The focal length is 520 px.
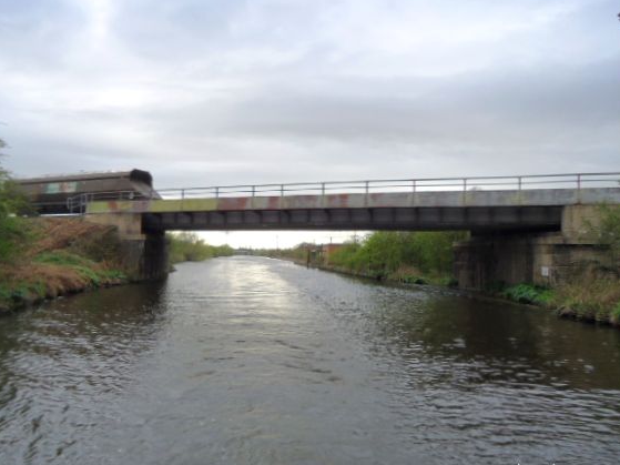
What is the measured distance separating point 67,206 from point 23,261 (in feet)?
67.3

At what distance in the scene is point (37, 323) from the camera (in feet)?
60.3

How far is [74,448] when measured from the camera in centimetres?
771

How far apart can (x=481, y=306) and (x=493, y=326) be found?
7.96 metres

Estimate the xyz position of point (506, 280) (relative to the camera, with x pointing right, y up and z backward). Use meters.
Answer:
(13.43, -3.26, -35.53)

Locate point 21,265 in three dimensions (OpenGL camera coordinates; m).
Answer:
(-14.19, -1.64, -25.63)

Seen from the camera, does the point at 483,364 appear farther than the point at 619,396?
Yes

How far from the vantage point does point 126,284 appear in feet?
123

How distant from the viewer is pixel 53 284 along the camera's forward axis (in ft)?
86.0

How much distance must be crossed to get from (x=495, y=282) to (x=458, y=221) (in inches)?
287

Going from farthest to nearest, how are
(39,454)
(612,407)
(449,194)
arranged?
(449,194) > (612,407) > (39,454)

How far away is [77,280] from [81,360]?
18256mm

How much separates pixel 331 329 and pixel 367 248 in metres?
45.4

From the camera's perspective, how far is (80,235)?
38.0 metres

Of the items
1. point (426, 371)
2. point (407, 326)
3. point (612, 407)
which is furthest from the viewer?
point (407, 326)

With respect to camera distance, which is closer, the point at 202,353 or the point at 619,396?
the point at 619,396

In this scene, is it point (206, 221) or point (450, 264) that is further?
point (450, 264)

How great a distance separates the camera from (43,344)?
14790 mm

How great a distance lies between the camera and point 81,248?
123 feet

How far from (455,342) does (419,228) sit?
2101 centimetres

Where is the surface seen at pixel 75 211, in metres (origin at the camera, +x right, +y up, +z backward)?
(-20.09, 1.81, -44.64)

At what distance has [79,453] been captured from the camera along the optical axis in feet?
24.8

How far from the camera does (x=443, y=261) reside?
51.7 m
